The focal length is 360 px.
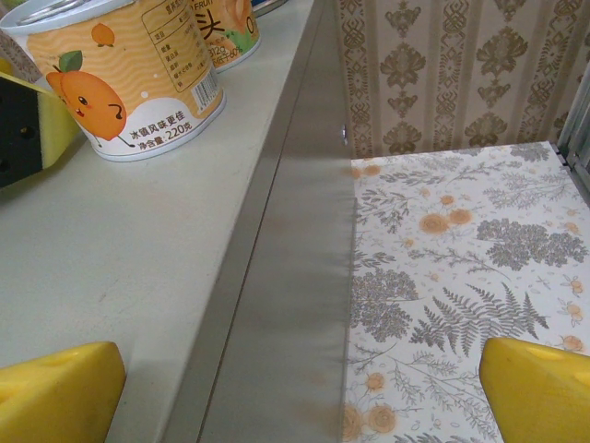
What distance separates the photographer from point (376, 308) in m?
0.470

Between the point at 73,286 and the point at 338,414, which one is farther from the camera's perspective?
the point at 338,414

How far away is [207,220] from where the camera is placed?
0.130 m

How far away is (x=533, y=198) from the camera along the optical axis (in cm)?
53.7

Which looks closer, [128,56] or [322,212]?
[128,56]

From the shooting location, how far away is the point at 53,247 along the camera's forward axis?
138 mm

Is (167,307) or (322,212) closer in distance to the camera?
(167,307)

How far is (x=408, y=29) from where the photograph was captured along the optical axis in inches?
20.39

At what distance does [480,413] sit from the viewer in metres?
0.370

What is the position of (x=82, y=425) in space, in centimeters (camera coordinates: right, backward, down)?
(-4.7, -7.8, 4.5)

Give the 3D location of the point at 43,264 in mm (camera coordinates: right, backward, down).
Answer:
(-95, -133, 16)

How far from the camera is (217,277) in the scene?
114mm

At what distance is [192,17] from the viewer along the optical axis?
15.2 cm

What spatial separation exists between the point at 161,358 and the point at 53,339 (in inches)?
1.56

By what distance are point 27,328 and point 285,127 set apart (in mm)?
137

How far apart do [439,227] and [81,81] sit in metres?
0.499

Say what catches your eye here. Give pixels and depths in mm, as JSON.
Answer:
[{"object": "fruit-printed can", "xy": [138, 74], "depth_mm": 142}]

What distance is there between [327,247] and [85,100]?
217 millimetres
